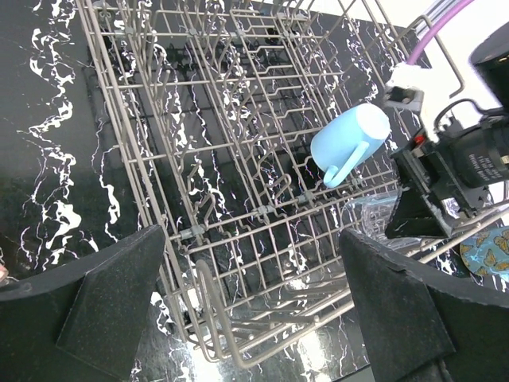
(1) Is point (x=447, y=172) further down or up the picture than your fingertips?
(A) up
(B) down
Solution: A
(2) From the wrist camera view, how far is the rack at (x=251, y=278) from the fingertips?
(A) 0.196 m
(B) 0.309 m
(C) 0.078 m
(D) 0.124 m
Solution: B
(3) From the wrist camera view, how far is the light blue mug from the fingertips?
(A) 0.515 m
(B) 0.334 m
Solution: B
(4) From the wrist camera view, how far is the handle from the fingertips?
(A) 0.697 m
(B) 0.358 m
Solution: B
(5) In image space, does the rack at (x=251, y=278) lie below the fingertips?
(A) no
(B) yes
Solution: B
